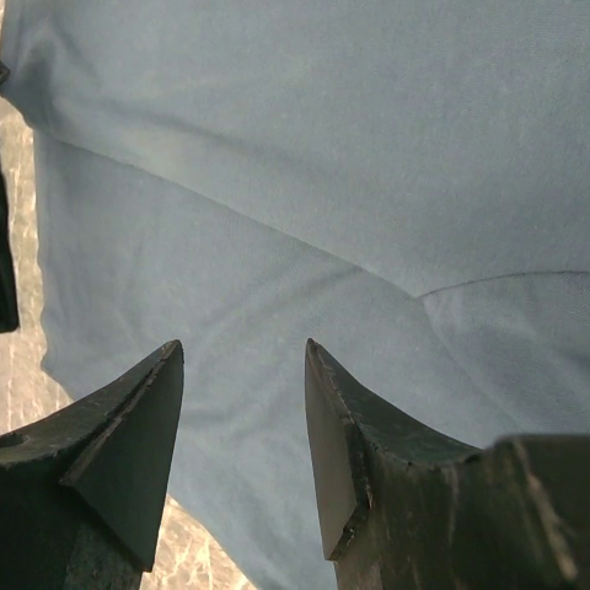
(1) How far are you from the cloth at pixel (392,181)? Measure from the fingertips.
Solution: 94mm
